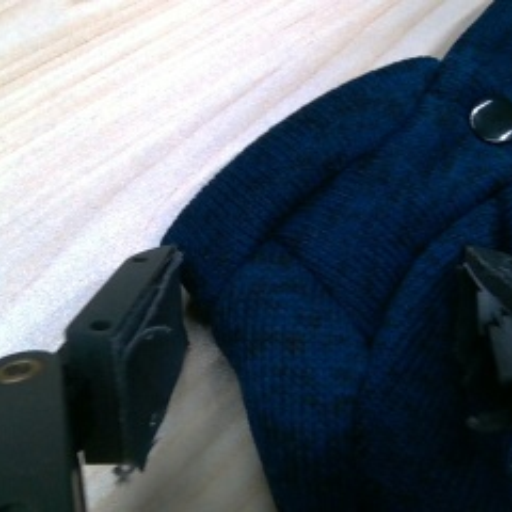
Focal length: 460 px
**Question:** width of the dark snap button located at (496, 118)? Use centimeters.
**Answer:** Roughly 1.1 cm

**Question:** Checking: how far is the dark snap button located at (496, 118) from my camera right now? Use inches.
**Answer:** Roughly 4.0 in

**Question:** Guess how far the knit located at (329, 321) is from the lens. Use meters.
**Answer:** Roughly 0.083 m

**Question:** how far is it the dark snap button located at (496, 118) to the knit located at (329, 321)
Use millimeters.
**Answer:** Roughly 61 mm

